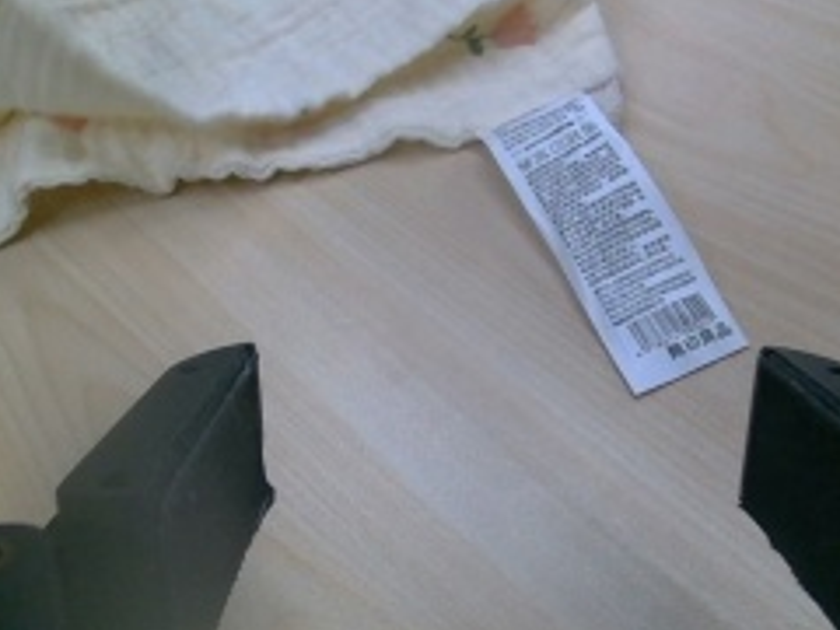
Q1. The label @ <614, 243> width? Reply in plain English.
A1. Just about 1.1 in.

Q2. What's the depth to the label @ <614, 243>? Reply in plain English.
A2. Around 7.1 in.

